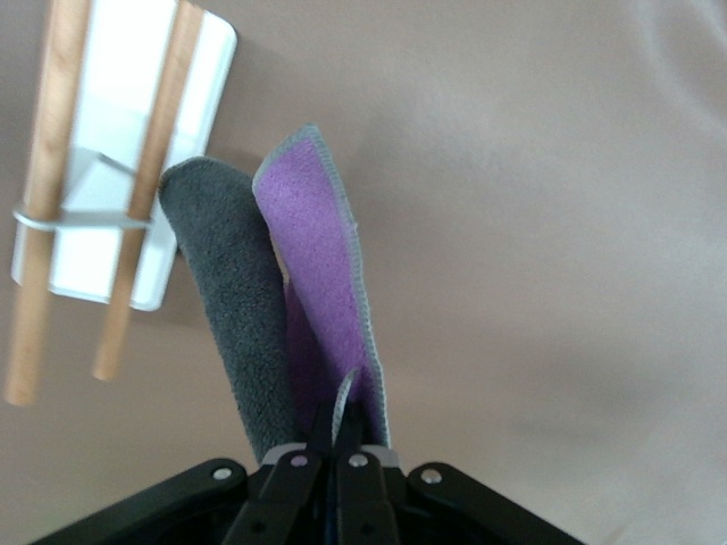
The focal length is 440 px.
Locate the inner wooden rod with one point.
column 149, row 194
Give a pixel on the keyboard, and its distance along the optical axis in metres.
This photo doesn't show any keyboard.
